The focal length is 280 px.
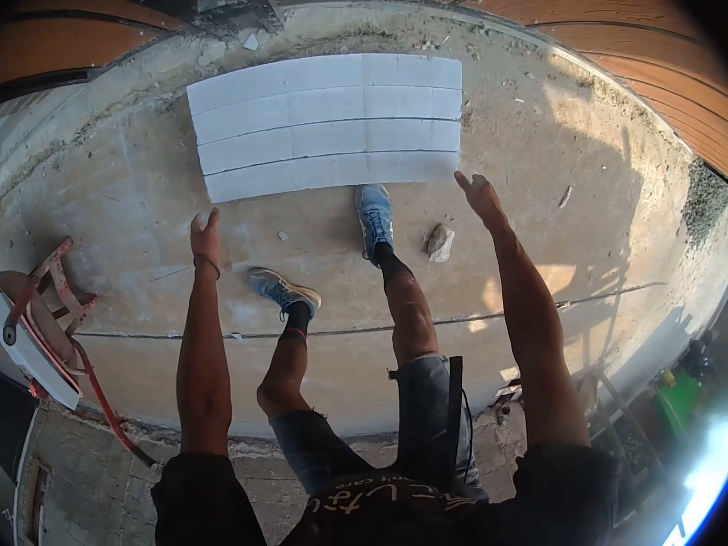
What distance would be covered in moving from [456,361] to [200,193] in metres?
0.846

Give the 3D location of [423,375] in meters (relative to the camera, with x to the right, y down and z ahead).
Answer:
(0.109, 0.182, 0.471)

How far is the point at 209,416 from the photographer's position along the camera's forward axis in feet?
0.867

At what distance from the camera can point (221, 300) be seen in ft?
3.274

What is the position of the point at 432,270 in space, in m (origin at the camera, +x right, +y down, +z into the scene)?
(0.258, -0.012, 1.040)

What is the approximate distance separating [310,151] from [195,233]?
0.960ft

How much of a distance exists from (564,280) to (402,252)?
0.881 meters

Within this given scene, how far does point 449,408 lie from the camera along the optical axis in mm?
426

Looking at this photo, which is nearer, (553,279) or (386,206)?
(386,206)

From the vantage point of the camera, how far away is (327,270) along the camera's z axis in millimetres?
990

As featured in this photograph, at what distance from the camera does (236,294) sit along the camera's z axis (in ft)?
3.302

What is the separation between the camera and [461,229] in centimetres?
95.7

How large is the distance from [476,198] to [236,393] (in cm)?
207.6

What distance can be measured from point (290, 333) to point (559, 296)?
1.299 metres

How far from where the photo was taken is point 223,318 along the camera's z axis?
41.30 inches

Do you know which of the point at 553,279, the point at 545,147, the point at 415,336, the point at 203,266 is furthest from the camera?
the point at 553,279

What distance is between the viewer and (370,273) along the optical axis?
1.008 metres

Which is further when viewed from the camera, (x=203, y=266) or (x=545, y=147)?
(x=545, y=147)

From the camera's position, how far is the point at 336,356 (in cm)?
130.7

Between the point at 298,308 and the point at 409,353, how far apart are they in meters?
0.511

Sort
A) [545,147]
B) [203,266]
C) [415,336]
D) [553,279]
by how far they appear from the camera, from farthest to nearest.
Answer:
[553,279] > [545,147] > [415,336] > [203,266]

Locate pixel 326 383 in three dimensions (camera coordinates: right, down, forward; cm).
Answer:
(-20.3, 60.7, 145.0)
